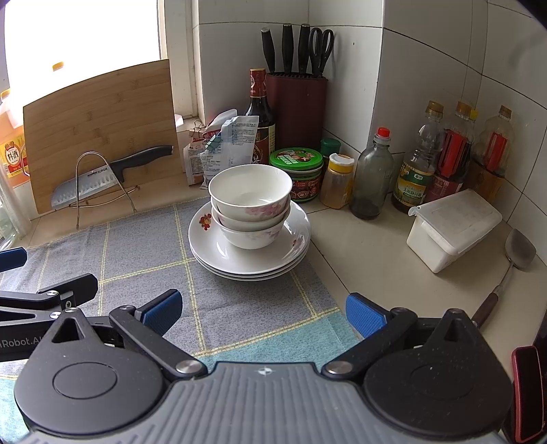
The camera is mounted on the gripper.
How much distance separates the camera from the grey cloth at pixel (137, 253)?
39.3 cm.

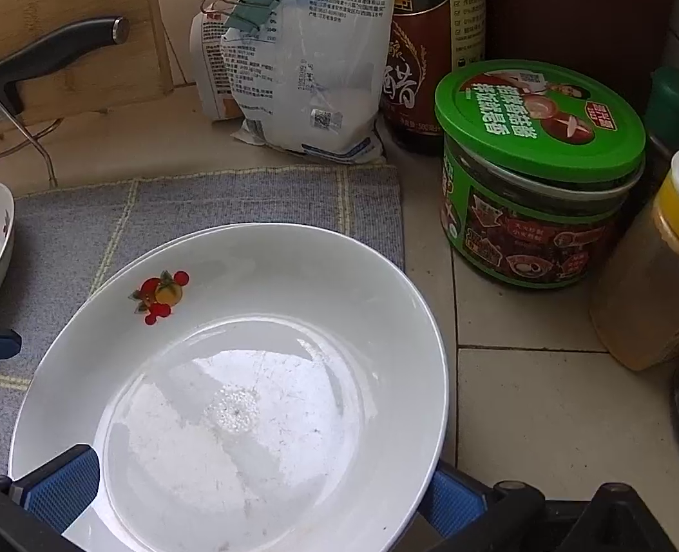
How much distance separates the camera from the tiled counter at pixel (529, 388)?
20.4 cm.

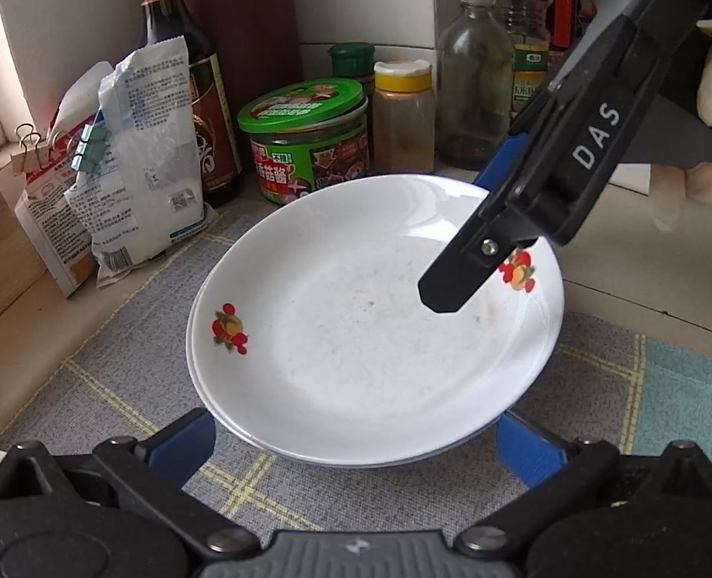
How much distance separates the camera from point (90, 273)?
30.1 cm.

